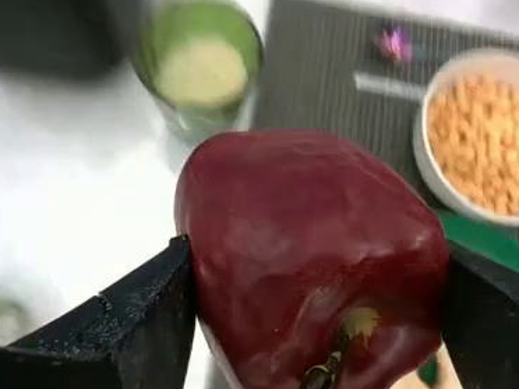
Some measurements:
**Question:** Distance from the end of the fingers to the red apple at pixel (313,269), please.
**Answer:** Roughly 0.027 metres.

